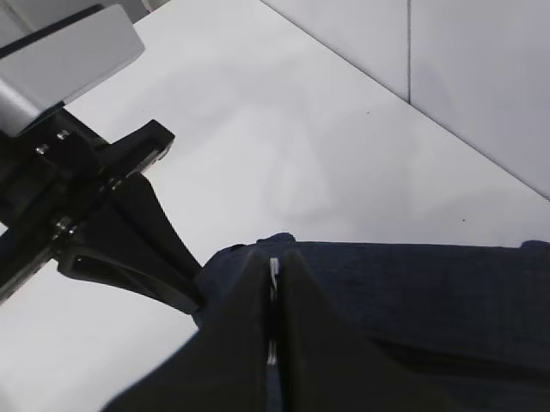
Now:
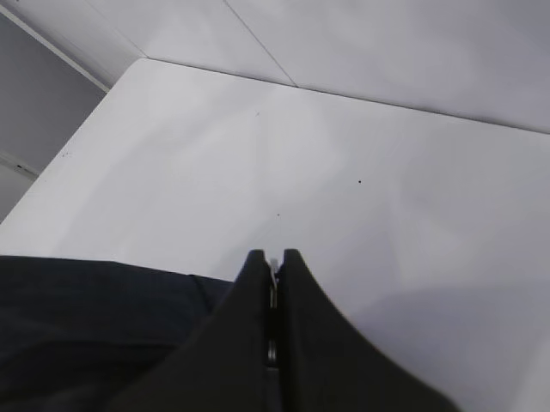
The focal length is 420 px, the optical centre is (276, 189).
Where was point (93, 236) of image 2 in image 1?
[170, 161]
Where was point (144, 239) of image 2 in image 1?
[234, 188]
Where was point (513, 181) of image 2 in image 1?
out of view
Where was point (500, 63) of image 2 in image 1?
out of view
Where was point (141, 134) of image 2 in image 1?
[224, 77]
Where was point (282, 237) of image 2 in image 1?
[379, 240]
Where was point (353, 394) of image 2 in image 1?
on the gripper
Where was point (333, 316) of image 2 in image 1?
on the gripper
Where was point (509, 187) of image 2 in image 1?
out of view
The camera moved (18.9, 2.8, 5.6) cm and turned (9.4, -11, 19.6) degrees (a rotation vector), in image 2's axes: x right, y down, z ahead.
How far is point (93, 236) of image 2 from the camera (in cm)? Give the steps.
In image 1: (170, 161)
Lens distortion: small
Corrected for the turn = (170, 161) rotated by (-9.4, 11, -19.6) degrees = (259, 252)
Disparity in x = 259 − 93 = 166 px
Pixels from centre = 259 − 276 = -17 px
Depth = (focal length × move right − pixels from centre × move ahead) ÷ disparity = (420 × 18.9 − (-17) × 5.6) ÷ 166 = (7938 − (-95.2)) ÷ 166 = 8033.2 ÷ 166 = 48.4 cm
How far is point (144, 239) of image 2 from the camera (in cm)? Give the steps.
In image 1: (234, 188)
Lens distortion: small
Corrected for the turn = (234, 188) rotated by (-9.4, 11, -19.6) degrees = (327, 257)
Disparity in x = 327 − 144 = 183 px
Pixels from centre = 327 − 276 = 51 px
Depth = (focal length × move right − pixels from centre × move ahead) ÷ disparity = (420 × 18.9 − 51 × 5.6) ÷ 183 = (7938 − 285.6) ÷ 183 = 7652.4 ÷ 183 = 41.8 cm
